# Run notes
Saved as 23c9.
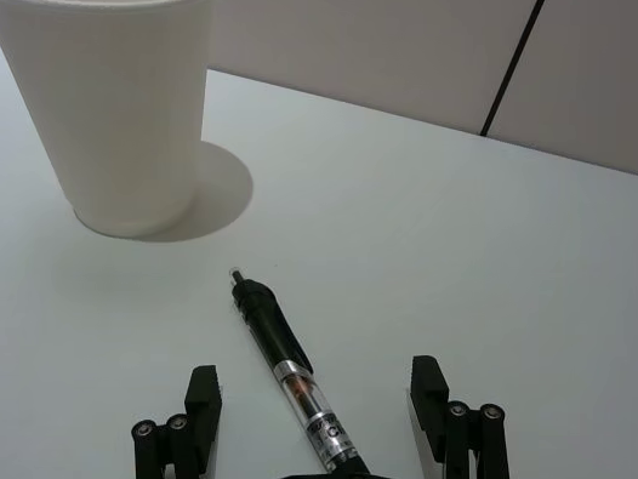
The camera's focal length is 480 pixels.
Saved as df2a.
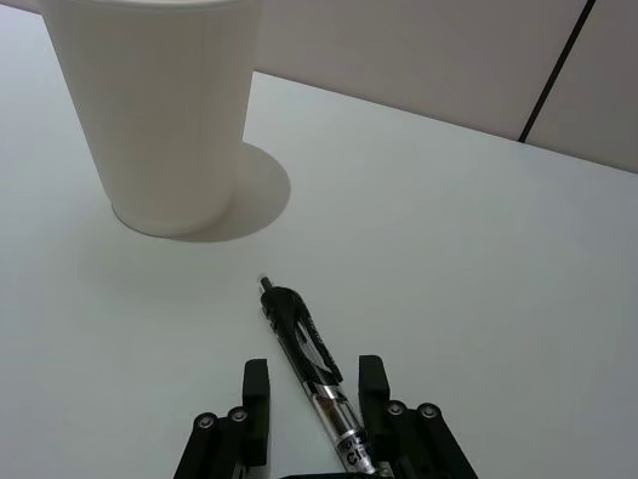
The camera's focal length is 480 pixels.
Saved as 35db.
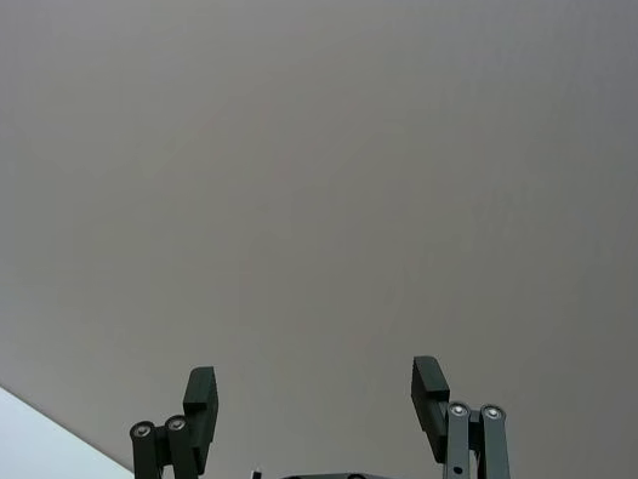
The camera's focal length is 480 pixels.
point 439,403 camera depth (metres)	0.15
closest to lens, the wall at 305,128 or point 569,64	point 569,64
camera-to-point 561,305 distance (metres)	0.26
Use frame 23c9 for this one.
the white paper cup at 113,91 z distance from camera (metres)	0.17
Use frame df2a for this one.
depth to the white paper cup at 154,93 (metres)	0.17
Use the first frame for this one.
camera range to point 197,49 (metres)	0.18
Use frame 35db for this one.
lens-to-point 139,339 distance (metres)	0.40
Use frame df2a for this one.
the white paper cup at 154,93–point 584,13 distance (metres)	0.25
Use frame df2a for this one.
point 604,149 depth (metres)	0.32
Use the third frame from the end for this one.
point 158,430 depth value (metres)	0.14
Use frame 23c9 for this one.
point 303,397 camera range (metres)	0.18
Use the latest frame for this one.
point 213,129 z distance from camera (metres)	0.36
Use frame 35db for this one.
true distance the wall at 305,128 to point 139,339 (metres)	0.23
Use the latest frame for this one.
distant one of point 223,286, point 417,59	point 223,286
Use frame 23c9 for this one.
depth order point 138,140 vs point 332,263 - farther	point 332,263
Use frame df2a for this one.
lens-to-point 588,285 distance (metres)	0.24
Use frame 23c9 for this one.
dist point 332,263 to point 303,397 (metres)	0.08
